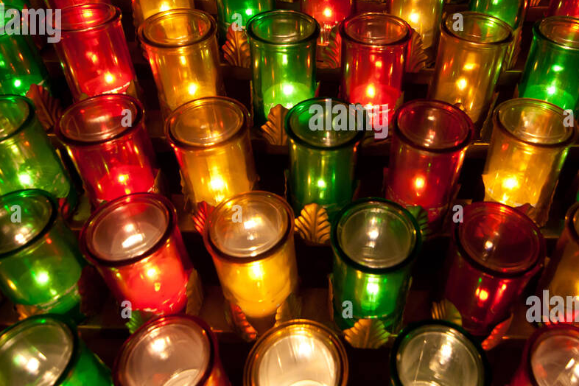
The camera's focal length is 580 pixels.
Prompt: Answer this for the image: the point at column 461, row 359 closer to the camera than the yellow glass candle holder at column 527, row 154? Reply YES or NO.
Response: YES

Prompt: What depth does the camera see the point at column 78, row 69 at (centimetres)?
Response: 47.5

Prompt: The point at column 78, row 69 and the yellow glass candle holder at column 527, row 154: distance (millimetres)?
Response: 360

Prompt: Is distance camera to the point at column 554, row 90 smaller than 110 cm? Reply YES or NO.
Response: YES

